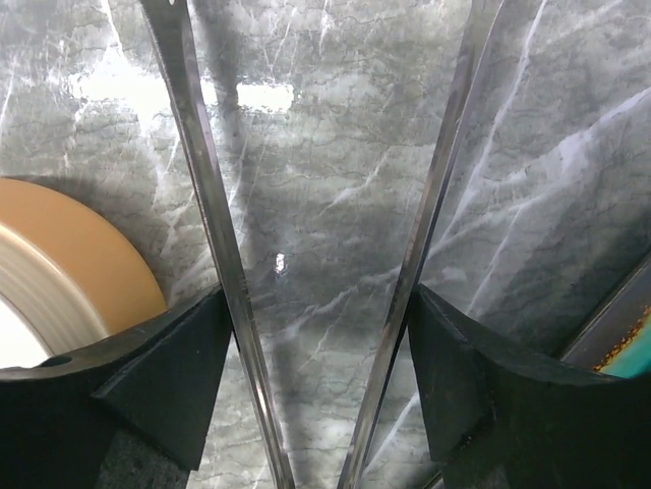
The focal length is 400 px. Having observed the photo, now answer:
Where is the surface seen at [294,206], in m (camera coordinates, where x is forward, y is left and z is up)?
(0.143, 0.014, 0.013)

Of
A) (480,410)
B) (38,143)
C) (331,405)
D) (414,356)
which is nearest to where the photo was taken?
(480,410)

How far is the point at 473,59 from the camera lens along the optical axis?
0.412ft

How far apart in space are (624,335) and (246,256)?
132 mm

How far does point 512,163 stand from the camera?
5.30 inches

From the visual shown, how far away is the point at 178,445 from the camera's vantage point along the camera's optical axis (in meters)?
0.070

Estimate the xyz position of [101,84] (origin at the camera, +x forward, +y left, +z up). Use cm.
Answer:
(13.5, 7.9, 5.4)

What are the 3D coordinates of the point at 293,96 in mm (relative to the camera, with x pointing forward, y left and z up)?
(132, 13, 48)

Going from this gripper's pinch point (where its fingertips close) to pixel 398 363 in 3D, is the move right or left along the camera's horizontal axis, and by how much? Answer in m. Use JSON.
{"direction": "right", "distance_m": 0.021}

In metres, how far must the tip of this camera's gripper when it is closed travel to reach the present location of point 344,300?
0.011

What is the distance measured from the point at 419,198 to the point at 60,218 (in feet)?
0.385

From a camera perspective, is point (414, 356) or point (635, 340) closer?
point (414, 356)

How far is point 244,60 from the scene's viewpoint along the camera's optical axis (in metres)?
0.130

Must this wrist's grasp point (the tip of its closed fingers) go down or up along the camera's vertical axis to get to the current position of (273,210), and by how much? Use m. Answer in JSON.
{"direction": "up", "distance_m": 0.030}

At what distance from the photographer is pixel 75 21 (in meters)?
0.129

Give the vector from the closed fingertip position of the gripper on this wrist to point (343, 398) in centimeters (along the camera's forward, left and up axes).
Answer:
(1.8, -1.0, -4.7)

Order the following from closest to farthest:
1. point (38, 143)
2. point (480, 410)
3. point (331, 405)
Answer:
point (480, 410)
point (38, 143)
point (331, 405)

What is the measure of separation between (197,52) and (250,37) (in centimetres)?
1.8

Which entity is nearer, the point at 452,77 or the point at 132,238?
the point at 452,77

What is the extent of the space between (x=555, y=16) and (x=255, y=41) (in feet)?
0.306

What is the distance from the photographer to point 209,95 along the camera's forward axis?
134 millimetres

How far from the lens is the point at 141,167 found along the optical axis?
0.143 meters

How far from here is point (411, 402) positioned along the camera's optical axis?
7.9 cm

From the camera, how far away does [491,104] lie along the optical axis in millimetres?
129

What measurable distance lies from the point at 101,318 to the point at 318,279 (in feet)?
0.237

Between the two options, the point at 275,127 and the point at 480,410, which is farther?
the point at 275,127
